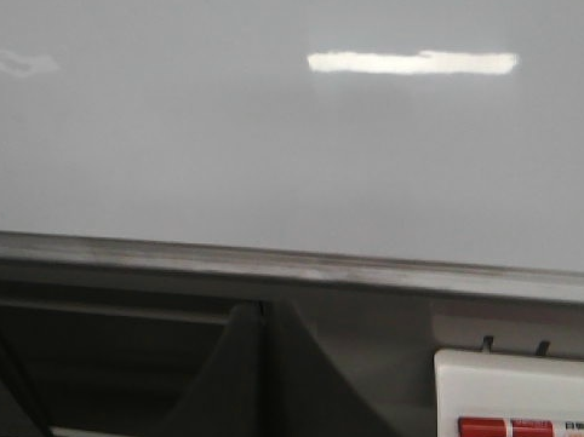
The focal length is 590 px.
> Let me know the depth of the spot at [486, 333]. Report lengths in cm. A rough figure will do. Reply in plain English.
It's about 46 cm away.
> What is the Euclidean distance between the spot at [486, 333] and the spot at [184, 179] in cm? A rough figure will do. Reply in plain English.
~26 cm
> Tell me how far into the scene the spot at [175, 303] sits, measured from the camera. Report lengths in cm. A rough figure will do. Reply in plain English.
That's 48 cm.
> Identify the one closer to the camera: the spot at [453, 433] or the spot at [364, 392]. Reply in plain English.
The spot at [453, 433] sits closer.
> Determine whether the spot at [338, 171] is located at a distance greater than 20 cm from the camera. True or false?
true
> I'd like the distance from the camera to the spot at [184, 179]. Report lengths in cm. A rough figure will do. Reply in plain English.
Depth: 37 cm.
